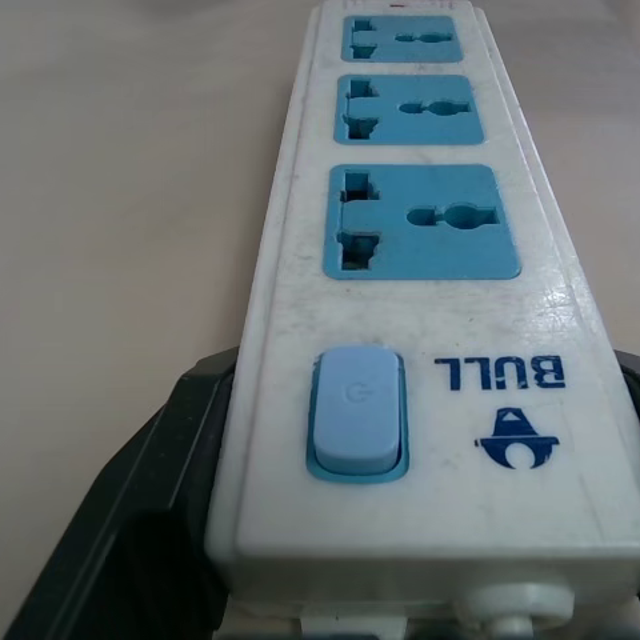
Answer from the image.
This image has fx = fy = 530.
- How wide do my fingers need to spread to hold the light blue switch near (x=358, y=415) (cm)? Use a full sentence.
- The light blue switch near (x=358, y=415) measures 1.1 cm across.
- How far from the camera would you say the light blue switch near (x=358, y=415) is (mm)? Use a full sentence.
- The light blue switch near (x=358, y=415) lies at roughly 66 mm from the camera.
